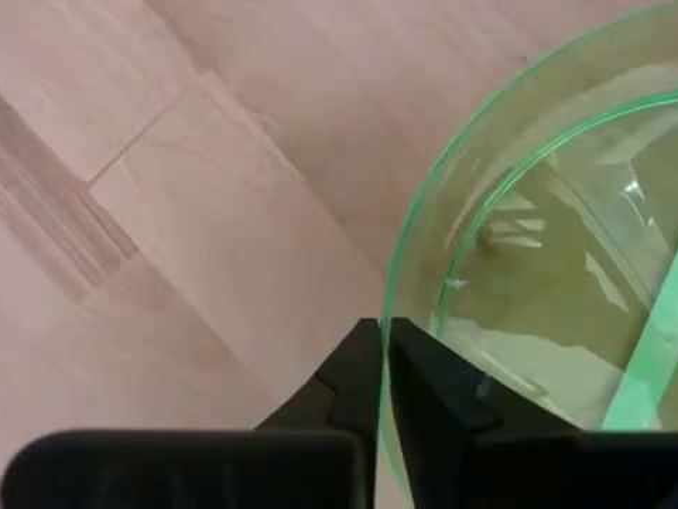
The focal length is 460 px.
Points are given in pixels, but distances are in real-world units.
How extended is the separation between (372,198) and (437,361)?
51 mm

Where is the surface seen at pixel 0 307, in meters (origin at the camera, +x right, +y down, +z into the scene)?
(-0.103, 0.016, 0.136)

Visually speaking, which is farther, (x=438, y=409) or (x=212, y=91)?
(x=212, y=91)

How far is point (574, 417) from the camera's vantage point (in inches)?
4.97

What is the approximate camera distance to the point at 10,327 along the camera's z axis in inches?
5.43

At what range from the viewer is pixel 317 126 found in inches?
4.52

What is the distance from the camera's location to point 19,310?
0.14 meters

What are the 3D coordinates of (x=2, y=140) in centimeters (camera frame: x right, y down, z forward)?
(-9.3, -3.1, 12.4)

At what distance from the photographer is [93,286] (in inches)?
5.18

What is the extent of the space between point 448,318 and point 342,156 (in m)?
0.05

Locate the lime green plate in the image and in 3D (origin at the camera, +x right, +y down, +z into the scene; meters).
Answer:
(591, 283), at (0.066, 0.008, 0.118)

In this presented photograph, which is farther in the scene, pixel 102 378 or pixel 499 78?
pixel 102 378

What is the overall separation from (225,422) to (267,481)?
0.370 feet

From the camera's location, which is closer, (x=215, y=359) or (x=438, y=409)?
(x=438, y=409)

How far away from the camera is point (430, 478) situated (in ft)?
0.24

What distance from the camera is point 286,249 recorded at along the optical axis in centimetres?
12.3

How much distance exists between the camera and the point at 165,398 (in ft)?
0.45

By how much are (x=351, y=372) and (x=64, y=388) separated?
113 millimetres
